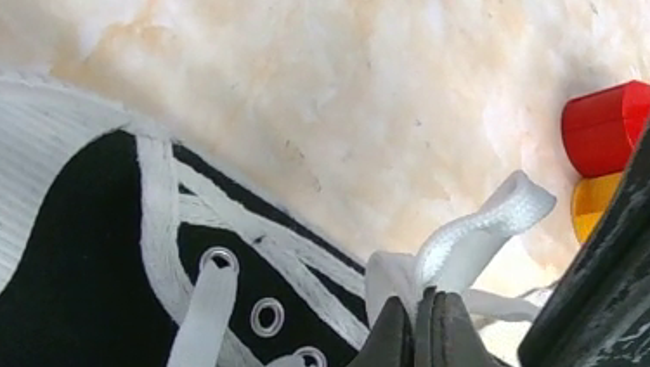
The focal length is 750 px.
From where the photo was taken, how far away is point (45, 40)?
0.637ft

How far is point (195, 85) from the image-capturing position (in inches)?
8.58

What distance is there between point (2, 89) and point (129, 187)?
0.094 feet

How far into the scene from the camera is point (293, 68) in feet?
0.791

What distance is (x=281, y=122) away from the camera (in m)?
0.234

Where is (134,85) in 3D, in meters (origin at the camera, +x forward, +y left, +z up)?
(0.206, 0.049, 0.026)

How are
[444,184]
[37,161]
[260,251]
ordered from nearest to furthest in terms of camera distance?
[37,161] → [260,251] → [444,184]

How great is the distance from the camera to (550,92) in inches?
13.11

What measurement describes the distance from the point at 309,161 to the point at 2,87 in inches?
4.16

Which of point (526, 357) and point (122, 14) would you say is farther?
point (122, 14)

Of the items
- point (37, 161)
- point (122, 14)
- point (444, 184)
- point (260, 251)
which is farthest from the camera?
point (444, 184)

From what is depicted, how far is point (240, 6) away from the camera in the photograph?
233 millimetres

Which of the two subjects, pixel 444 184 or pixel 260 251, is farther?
pixel 444 184

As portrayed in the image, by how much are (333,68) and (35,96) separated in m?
0.118

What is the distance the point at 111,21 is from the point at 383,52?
9.9cm

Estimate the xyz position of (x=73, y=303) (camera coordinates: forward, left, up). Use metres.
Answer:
(0.144, 0.045, -0.022)

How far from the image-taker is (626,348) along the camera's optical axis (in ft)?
0.450

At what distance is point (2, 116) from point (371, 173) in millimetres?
132

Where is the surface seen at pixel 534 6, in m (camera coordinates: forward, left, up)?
(0.339, -0.097, 0.082)

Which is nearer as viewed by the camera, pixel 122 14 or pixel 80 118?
pixel 80 118

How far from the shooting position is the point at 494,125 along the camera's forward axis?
0.303 metres

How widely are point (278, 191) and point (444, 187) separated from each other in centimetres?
7.5

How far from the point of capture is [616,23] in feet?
1.273
